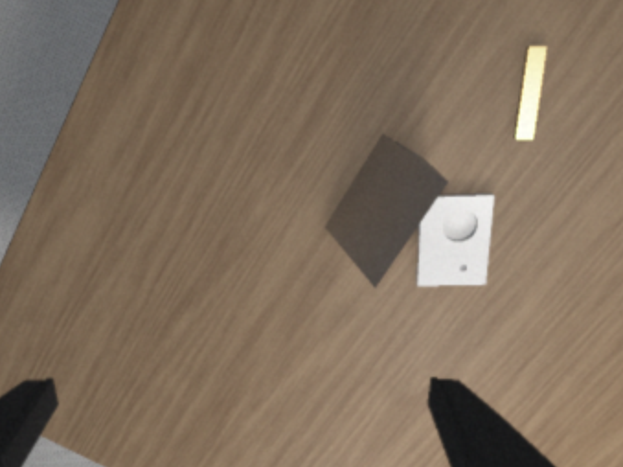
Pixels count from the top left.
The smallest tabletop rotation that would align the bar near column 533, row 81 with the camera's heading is 0°.
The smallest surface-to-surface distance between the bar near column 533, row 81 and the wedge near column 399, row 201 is 4 in.
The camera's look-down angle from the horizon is 71°.
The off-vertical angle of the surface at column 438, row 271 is 90°.
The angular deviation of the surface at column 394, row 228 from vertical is 27°.
